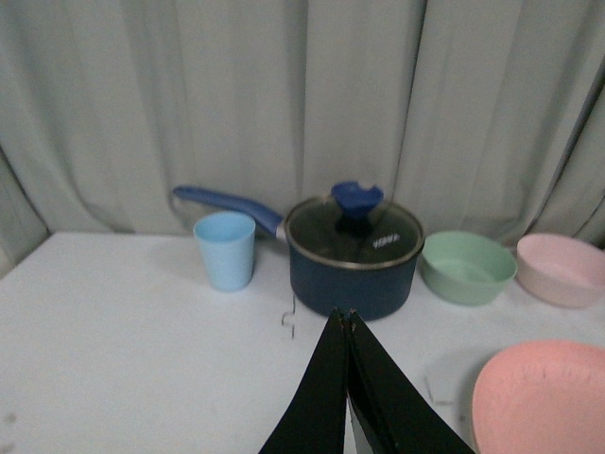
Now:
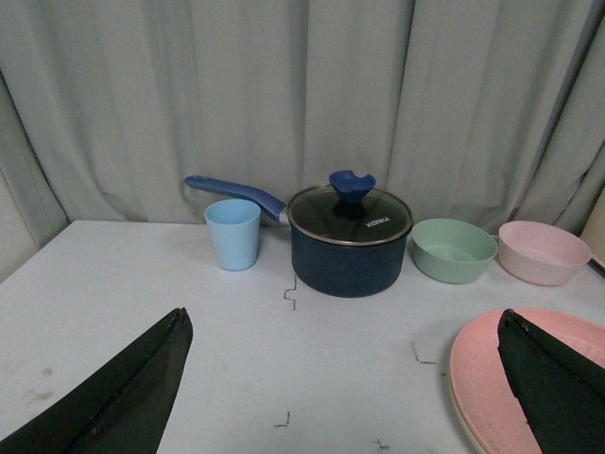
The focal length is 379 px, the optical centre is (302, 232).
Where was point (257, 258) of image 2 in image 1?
[252, 276]
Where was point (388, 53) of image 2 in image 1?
[397, 50]
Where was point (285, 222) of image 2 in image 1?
[283, 239]
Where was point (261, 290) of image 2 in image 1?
[256, 314]
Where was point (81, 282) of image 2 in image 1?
[58, 304]
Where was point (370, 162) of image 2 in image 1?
[376, 170]
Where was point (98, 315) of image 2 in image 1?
[74, 344]
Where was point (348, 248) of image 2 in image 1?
[352, 271]
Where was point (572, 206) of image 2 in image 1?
[596, 218]
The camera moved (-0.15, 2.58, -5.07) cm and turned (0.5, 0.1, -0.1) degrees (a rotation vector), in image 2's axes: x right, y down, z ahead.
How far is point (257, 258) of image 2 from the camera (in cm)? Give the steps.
Match in image 1: (252, 276)
Lens distortion: small
Corrected for the turn = (252, 276) rotated by (-0.5, -0.1, 0.1) degrees = (251, 279)
Disparity in y = 279 - 258 = 21 px
Pixels from centre = 279 - 232 = 47 px
Depth = (focal length · move down - pixels from centre · move ahead) / disparity = (379 · 2.58 - 47 · (-5.07)) / 21 = (977.82 - (-238.29)) / 21 = 1216.11 / 21 = 57.9 cm
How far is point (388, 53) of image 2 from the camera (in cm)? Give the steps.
Match in image 1: (397, 50)
Lens distortion: small
Corrected for the turn = (397, 50) rotated by (-0.5, -0.1, 0.1) degrees = (396, 54)
Disparity in x = 396 - 388 = 8 px, too small to triangulate
Depth ≈ 47.3 cm
